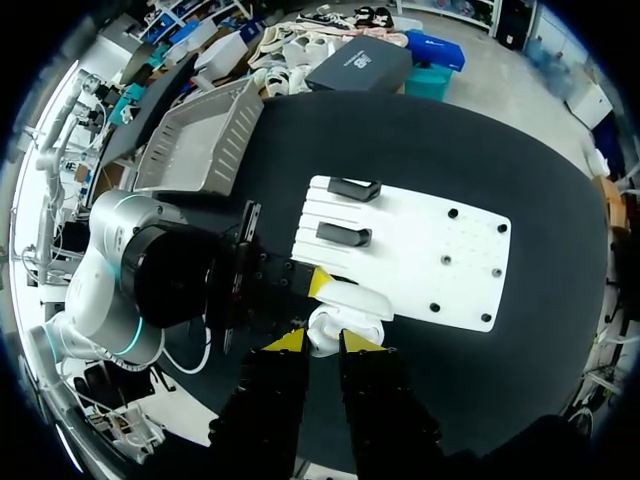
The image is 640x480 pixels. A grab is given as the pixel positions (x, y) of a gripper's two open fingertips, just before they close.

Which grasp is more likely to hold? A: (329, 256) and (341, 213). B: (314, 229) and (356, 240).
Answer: A

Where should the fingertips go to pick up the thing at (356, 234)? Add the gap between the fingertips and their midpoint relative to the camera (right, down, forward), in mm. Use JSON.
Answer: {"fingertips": [[342, 253], [349, 221]], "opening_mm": 42, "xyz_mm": [27, -17, 263]}

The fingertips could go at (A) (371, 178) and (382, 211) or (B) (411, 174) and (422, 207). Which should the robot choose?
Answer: A

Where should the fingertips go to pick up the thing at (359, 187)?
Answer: [[352, 208], [358, 178]]

